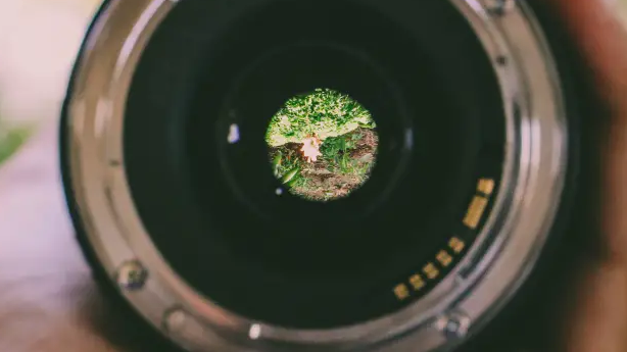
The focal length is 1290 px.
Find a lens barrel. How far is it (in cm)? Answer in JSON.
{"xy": [283, 45], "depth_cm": 17.1}
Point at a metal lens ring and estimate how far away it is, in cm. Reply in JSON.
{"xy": [511, 192], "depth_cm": 17.0}
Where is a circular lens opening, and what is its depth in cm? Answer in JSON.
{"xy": [283, 64], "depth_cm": 17.0}
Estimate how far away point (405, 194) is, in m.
0.172
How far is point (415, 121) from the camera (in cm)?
17.1
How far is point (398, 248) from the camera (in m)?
0.173
